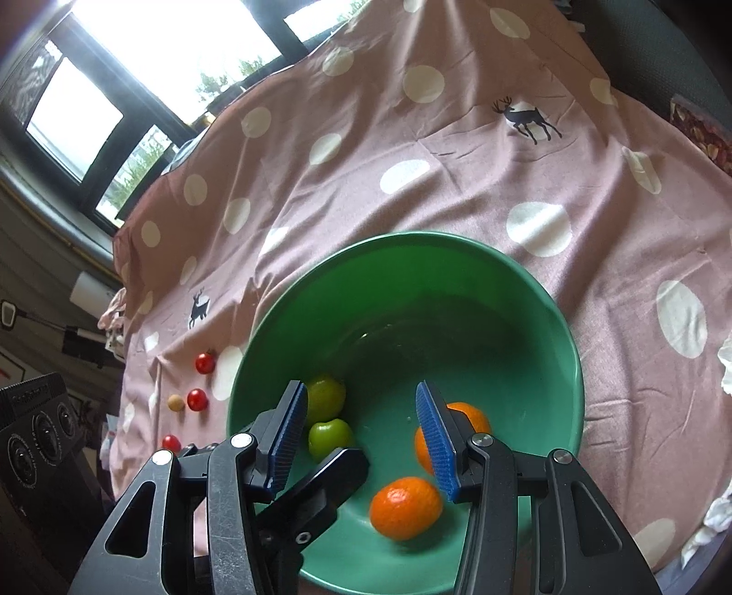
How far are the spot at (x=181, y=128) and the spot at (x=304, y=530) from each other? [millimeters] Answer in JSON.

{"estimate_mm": 1334}

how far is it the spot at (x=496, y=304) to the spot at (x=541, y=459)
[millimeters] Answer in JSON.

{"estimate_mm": 109}

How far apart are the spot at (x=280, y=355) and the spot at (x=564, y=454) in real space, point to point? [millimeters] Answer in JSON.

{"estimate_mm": 189}

